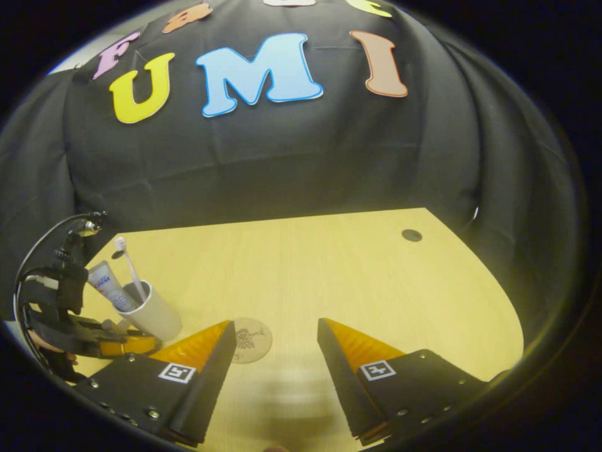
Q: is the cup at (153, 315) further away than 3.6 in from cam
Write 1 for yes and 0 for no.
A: 1
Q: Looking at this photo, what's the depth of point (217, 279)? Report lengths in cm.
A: 35.4 cm
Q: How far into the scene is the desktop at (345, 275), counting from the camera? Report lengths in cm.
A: 35.4 cm
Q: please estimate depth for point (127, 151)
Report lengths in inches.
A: 19.9 in
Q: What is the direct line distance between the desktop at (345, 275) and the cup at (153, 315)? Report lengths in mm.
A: 323 mm
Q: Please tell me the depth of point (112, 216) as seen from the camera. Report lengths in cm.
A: 59.3 cm
